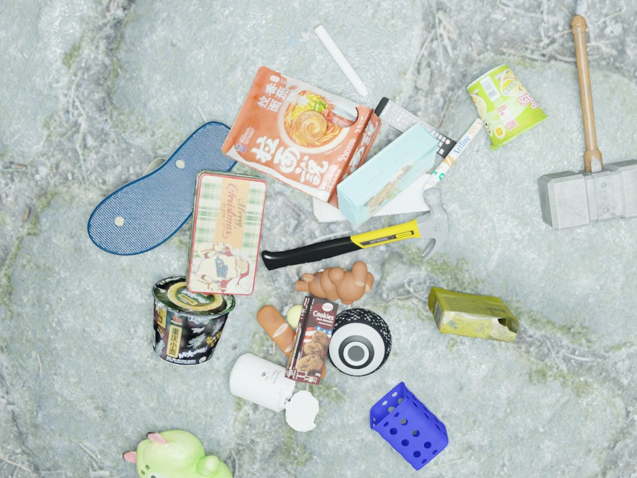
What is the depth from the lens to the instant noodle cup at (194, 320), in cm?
103.8
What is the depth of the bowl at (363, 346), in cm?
105.3
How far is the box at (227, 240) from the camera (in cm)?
101.6
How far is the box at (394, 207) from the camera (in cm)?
101.6
